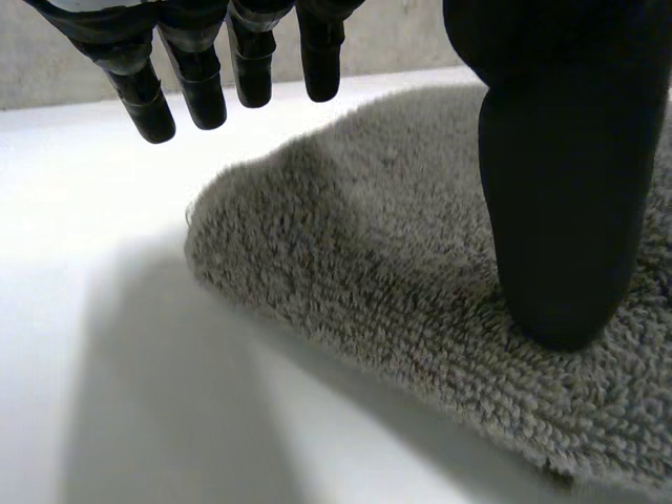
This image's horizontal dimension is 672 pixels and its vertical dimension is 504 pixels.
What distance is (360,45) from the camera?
730 millimetres

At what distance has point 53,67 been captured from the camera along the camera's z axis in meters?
0.541

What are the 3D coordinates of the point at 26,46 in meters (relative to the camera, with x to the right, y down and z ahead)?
(-0.394, -0.266, 0.520)

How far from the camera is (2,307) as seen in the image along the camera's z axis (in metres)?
0.216

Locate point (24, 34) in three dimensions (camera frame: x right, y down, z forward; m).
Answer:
(-0.392, -0.278, 0.514)

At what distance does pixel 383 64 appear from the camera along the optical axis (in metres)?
0.768

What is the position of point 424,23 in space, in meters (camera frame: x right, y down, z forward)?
(0.165, -0.437, 0.771)

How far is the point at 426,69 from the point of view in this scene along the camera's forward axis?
809mm

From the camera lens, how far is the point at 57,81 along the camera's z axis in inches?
21.63

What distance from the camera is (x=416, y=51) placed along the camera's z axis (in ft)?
2.593

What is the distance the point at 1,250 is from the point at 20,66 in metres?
0.414

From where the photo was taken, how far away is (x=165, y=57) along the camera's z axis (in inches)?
23.48

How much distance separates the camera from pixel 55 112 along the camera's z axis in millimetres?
516
